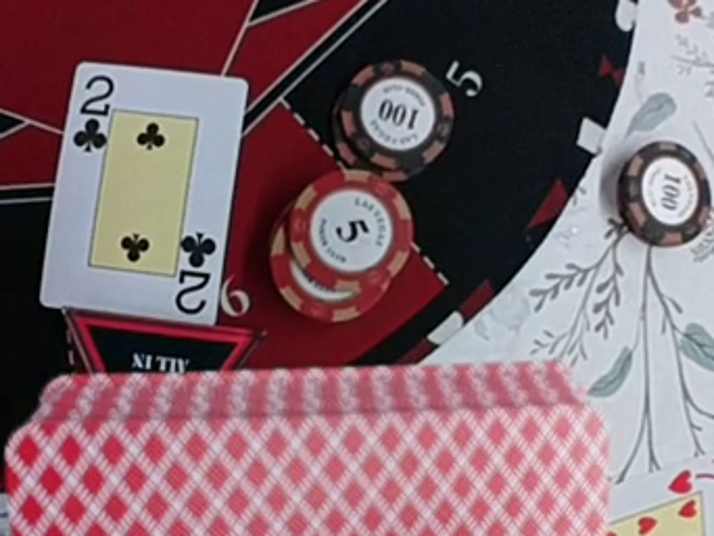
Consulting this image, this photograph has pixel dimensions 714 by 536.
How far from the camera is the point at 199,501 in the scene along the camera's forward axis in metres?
0.06

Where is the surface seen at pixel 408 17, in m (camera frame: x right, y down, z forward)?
(0.019, -0.093, 0.254)

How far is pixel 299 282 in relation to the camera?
0.23 metres

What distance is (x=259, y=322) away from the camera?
0.24 metres

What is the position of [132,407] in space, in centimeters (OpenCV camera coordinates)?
(-2.0, 1.3, 6.2)

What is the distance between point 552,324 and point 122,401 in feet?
0.72

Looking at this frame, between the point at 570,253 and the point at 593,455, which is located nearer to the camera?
the point at 593,455

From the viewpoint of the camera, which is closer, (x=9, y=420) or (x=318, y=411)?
(x=318, y=411)

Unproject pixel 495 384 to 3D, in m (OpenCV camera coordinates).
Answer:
(0.015, 0.012, 0.074)

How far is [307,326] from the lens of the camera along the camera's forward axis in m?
0.24

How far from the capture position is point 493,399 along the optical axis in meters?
0.07

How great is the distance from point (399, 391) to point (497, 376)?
1.2 cm

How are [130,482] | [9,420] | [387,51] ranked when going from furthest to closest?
[387,51] > [9,420] > [130,482]

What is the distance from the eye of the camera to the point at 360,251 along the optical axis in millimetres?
227

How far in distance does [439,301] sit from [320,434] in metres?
0.19

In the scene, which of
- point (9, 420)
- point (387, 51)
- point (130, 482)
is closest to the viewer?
point (130, 482)

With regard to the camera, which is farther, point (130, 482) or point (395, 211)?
point (395, 211)

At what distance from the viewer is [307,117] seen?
247mm

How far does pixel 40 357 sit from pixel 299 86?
0.433ft

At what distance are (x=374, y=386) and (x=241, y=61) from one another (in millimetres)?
198

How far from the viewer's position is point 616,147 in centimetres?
26.6

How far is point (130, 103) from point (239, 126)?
40 millimetres

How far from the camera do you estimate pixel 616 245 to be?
0.26 m
